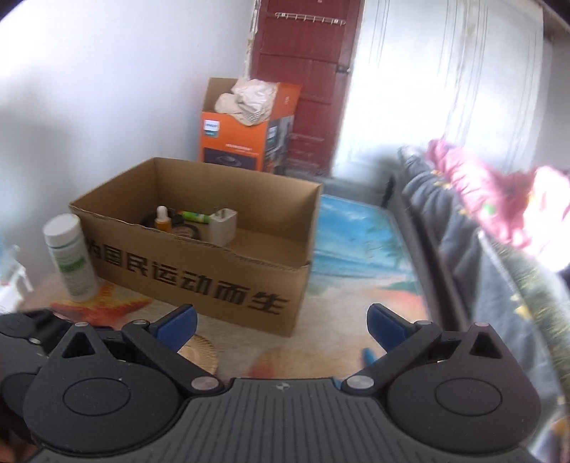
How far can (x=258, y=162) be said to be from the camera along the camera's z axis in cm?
136.0

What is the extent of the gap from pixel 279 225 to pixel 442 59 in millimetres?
1997

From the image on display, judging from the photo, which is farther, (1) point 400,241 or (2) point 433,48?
(2) point 433,48

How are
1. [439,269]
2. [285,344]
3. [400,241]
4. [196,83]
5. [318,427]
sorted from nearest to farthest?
[318,427], [285,344], [439,269], [400,241], [196,83]

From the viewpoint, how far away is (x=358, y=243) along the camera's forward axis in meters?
0.486

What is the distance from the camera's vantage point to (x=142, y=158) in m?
1.078

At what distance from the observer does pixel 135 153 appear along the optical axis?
3.362 ft

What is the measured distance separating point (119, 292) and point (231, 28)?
182.8cm

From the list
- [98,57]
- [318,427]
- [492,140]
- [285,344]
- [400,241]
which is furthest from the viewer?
[492,140]

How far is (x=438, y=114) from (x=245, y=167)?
150.2 cm

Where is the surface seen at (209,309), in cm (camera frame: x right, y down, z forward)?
(-8.3, 7.5, 28.5)

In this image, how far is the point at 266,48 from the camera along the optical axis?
1.650 metres

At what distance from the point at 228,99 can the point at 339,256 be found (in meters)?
1.220

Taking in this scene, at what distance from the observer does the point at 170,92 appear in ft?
3.577

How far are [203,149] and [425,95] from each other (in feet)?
5.318

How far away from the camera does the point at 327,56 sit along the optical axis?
5.209 ft

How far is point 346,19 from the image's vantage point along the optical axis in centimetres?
139.1

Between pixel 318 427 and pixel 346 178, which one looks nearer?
pixel 318 427

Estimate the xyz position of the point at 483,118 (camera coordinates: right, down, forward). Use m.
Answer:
(1.566, -0.969, 1.467)

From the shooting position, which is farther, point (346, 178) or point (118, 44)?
point (346, 178)

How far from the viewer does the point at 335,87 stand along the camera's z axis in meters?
1.709

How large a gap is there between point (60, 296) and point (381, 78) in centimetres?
209.7

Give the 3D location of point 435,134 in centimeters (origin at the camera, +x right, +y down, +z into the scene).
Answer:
(116.8, -83.4, 167.7)
